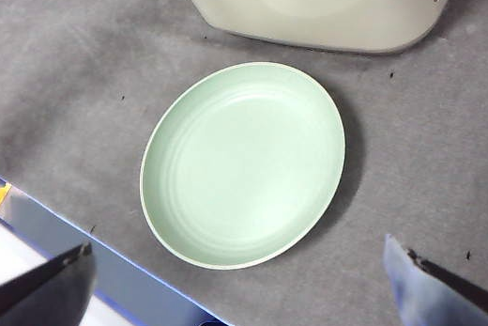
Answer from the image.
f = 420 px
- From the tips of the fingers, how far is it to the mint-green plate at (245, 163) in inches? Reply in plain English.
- roughly 10.3 in
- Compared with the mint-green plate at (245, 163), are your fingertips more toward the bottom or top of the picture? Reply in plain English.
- The fingertips are closer to the bottom edge than the mint-green plate at (245, 163).
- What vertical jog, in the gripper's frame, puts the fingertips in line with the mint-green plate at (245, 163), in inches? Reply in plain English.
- It's 2.4 in down in the gripper's frame.
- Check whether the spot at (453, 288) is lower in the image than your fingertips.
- Yes.
